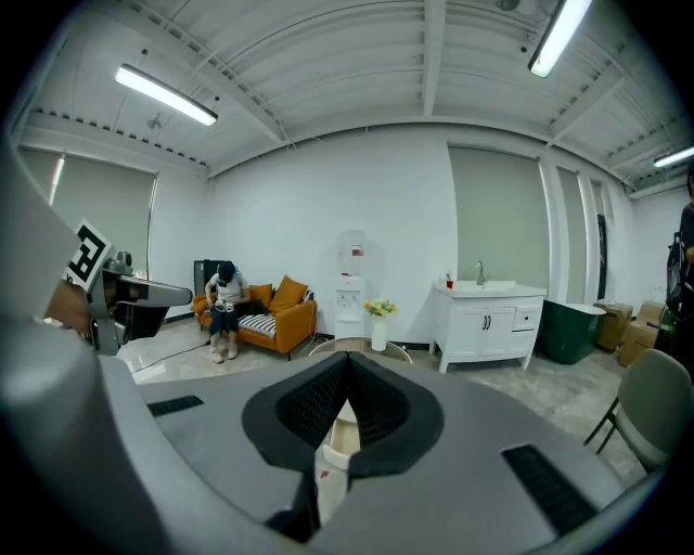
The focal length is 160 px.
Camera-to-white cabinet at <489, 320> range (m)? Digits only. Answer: 1.07
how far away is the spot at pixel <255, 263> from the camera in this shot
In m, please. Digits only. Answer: 2.19
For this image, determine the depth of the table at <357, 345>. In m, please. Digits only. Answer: 1.07
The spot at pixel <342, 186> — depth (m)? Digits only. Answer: 1.82
